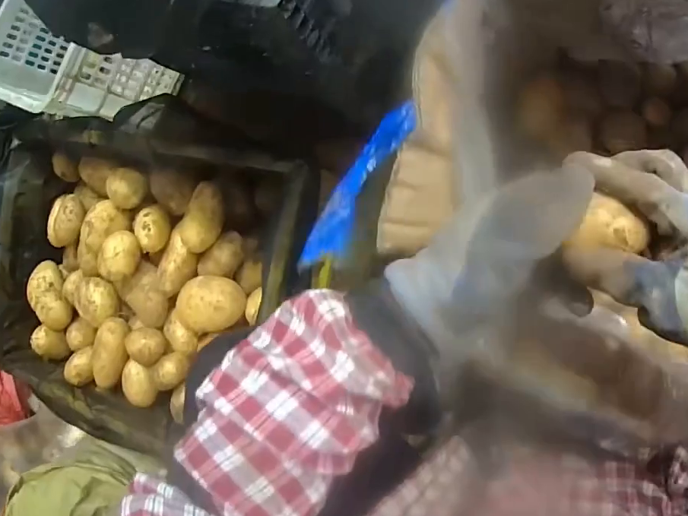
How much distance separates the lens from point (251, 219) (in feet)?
2.13

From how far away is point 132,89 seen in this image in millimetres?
693

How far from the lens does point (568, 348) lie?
1.060 ft

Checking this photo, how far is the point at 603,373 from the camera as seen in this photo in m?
0.32

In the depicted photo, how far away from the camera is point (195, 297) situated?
58.1 cm

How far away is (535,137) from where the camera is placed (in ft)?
1.92

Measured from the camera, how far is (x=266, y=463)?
0.781ft

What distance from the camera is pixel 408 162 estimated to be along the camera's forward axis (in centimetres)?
30.3
